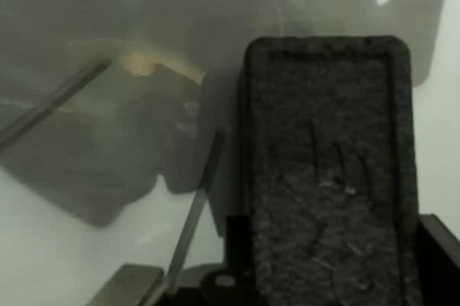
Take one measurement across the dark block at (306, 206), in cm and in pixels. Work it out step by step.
Physical span ≈ 4.8 cm
Edges: (246, 211), (416, 199)
Apparent span = √((416 - 246)² + (211 - 199)²) = 170 px
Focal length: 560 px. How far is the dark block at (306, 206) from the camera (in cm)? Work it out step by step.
Distance from the camera = focal length × physical span / apparent span = 560 × 4.8 / 170 = 15.8 cm
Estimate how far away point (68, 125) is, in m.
0.183
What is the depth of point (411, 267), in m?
0.155
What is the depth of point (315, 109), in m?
0.165
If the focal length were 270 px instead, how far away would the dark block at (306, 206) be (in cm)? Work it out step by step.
Distance from the camera = focal length × physical span / apparent span = 270 × 4.8 / 170 = 7.6 cm
